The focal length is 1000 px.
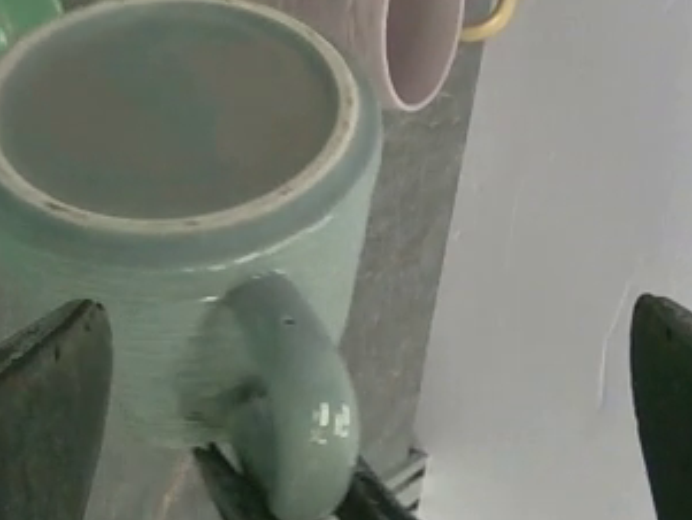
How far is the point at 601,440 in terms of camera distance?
782 millimetres

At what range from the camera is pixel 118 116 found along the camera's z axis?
22.5cm

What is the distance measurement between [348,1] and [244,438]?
0.772 feet

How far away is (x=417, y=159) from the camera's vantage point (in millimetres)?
696

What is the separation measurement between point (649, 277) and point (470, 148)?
0.175 metres

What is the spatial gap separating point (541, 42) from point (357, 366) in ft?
0.970

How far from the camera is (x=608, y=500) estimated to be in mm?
784

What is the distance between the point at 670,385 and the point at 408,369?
25.95 inches

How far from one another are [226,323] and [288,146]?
1.65 inches

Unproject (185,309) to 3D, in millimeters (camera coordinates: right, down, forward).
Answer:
(-33, 10, 211)

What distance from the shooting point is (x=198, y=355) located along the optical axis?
221mm

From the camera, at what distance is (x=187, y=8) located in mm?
249

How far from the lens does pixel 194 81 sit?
0.769 ft

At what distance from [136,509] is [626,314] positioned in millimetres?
425

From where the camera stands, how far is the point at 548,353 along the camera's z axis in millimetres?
794

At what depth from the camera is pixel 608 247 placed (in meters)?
0.764

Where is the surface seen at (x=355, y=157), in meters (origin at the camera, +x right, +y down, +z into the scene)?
(0.002, -0.023, 0.224)

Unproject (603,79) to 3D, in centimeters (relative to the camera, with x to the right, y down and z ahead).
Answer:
(19.9, -13.9, 75.3)
